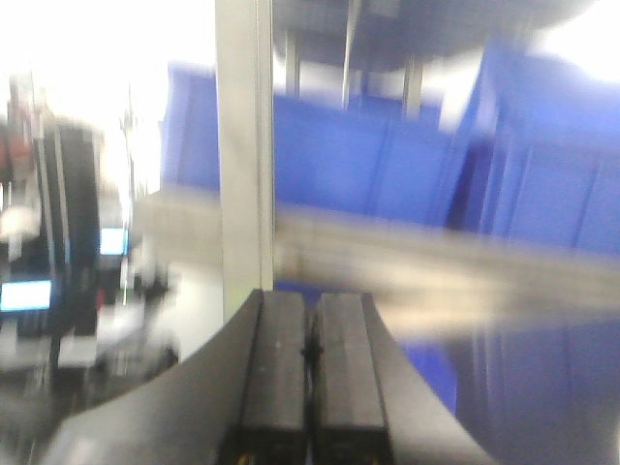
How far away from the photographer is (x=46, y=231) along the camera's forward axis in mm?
1220

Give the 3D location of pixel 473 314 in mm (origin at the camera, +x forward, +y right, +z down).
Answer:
(592, 216, 129)

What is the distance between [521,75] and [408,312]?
19.36 inches

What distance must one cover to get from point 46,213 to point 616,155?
47.16 inches

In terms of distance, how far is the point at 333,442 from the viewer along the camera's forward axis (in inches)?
2.75

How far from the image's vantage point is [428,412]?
0.236 feet

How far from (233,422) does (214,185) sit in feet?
1.940

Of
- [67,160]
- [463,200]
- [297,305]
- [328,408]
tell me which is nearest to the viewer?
[328,408]

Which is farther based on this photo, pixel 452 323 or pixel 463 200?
pixel 463 200

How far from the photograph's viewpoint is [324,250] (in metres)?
0.598

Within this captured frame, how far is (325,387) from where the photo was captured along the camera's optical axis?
79 mm

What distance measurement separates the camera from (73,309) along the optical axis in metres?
1.150

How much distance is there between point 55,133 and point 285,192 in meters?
0.797

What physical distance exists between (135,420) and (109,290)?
1.182 m

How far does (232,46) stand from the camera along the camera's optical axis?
0.529 m

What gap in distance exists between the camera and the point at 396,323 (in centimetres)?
54.9

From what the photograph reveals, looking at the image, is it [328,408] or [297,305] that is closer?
[328,408]

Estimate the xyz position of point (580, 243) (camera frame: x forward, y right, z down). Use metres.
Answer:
(0.656, 0.385, 0.046)

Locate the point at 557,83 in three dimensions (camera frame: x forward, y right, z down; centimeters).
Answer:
(83.5, 45.0, -21.8)

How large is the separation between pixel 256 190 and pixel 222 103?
0.350 feet

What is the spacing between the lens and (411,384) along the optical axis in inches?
3.11

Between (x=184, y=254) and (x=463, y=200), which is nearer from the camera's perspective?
(x=184, y=254)

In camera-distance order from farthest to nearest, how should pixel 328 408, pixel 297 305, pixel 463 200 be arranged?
pixel 463 200 → pixel 297 305 → pixel 328 408
